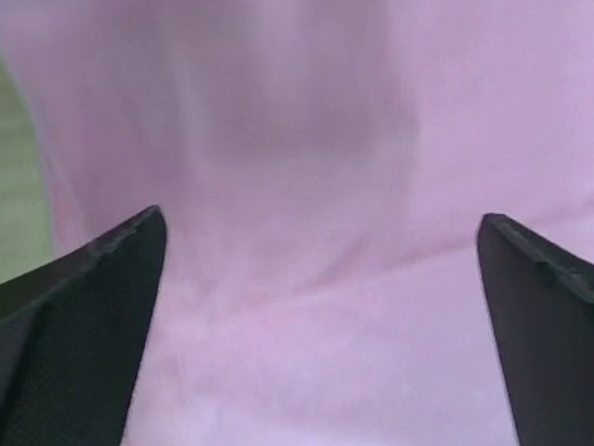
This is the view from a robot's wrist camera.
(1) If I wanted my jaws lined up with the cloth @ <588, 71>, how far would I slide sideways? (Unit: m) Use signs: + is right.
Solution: +0.088
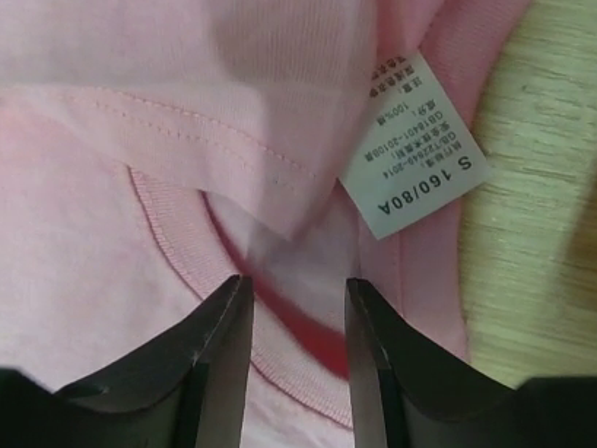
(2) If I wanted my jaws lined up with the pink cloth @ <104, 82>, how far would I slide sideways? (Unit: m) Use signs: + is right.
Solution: -0.034
